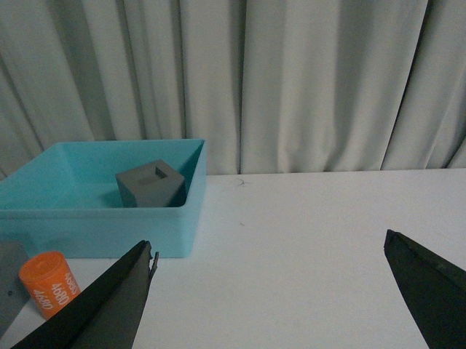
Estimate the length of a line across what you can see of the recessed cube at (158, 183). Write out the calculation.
Real size ~ 11.8 cm
Endpoints: (117, 185), (184, 182)
Size in pixels = sqrt((184 - 117)**2 + (185 - 182)**2) = 67 px
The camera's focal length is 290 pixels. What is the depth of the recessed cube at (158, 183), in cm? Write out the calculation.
Depth = focal length * real size / size in pixels = 290 * 11.8 / 67 = 51.1 cm
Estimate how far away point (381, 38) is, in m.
0.52
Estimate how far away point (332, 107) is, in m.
0.61
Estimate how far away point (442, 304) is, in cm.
7.6
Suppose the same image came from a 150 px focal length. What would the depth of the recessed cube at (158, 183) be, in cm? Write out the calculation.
Depth = focal length * real size / size in pixels = 150 * 11.8 / 67 = 26.4 cm
